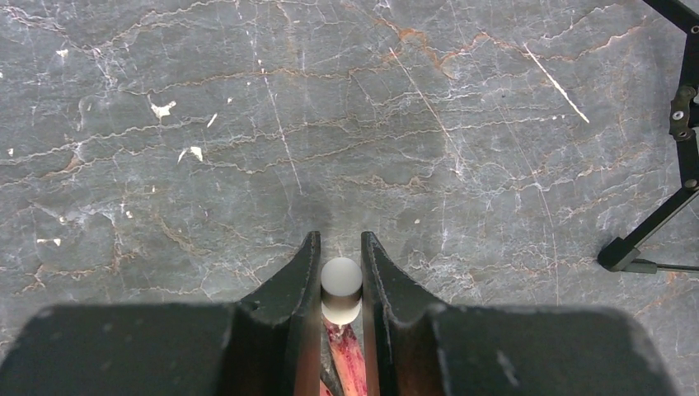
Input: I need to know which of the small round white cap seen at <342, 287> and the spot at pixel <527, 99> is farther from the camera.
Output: spot at pixel <527, 99>
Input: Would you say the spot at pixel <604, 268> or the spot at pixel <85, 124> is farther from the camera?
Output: spot at pixel <604, 268>
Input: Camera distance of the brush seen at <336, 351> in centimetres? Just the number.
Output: 17.7
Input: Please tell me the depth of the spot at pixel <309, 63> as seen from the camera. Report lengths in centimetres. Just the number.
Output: 18.5
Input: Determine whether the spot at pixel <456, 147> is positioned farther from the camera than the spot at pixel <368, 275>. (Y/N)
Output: Y
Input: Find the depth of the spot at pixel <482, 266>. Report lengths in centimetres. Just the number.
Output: 21.6
